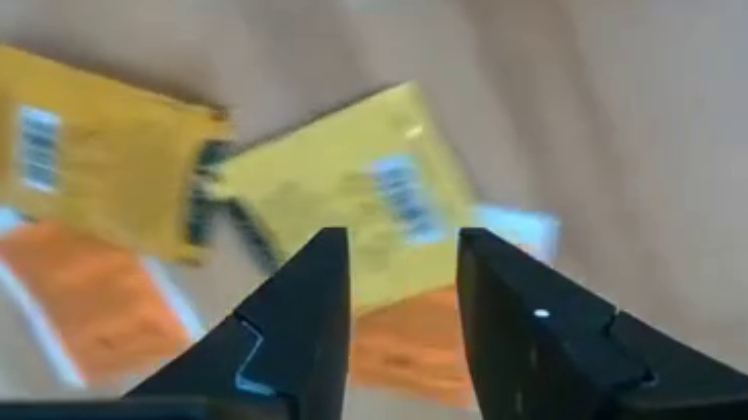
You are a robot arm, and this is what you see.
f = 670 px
After a 180-degree roll of the camera about its lens axis, is the orange paper sachet near x=113, y=318 pictured to the left or right of the yellow sachet near x=359, y=173? Answer: right
Seen from the reverse side of a transparent slide of this photo, which side of the orange paper sachet near x=113, y=318 is the yellow sachet near x=359, y=173 on: left or right? Answer: left
